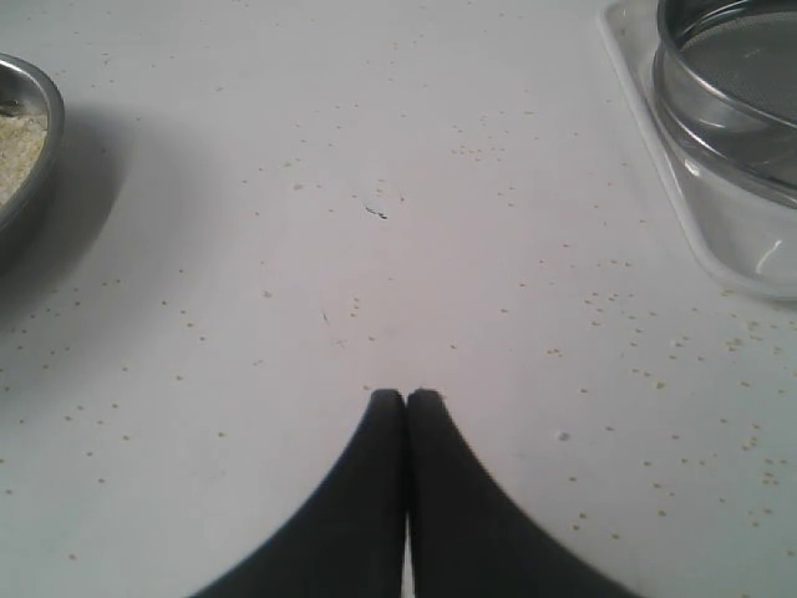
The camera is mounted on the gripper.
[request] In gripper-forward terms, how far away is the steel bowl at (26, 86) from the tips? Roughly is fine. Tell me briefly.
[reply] Roughly 28 cm ahead of the tips.
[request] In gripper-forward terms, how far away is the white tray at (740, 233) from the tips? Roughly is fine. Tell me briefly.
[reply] Roughly 19 cm ahead of the tips.
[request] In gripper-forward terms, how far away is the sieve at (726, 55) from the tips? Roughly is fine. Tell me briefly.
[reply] Roughly 31 cm ahead of the tips.
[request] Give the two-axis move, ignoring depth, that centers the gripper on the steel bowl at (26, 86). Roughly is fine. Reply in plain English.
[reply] 22 cm to the left and 5 cm up in the gripper's own frame.
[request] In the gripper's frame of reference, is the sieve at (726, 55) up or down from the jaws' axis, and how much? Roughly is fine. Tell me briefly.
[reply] Move 6 cm up.
